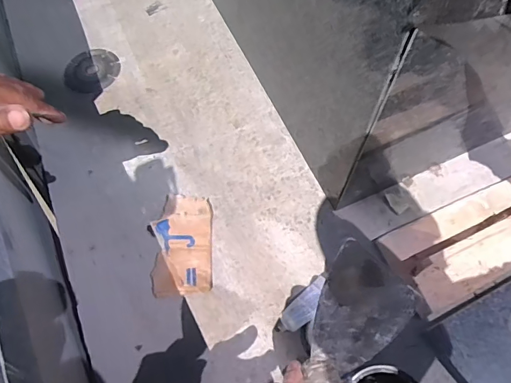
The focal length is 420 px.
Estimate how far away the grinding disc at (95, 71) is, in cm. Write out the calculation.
Edges: (64, 71), (120, 71)
Actual span ≈ 11.1 cm
Span in pixels = 120 - 64 = 56 px
Distance = focal length · actual span / span in pixels = 420 · 11.1 / 56 = 83.2 cm
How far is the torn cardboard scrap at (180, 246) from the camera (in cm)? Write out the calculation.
Edges: (178, 194), (178, 295)
Actual span ≈ 15.8 cm
Span in pixels = 295 - 194 = 101 px
Distance = focal length · actual span / span in pixels = 420 · 15.8 / 101 = 65.7 cm
